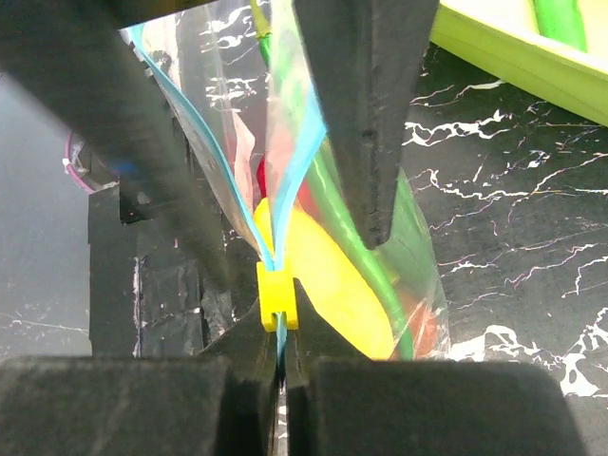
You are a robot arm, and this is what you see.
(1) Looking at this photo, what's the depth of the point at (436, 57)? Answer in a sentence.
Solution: That's 42.3cm.
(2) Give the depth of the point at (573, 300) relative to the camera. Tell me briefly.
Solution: Close to 30.5cm.
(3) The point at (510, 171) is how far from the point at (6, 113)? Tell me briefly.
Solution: Somewhere around 64.7cm.
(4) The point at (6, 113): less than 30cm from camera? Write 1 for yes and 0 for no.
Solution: 0
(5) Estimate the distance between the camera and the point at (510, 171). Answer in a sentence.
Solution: It's 35.6cm away.
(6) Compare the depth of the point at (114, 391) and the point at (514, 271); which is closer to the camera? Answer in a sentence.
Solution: That's the point at (114, 391).
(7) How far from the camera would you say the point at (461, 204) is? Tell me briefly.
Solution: Roughly 35.4cm from the viewpoint.
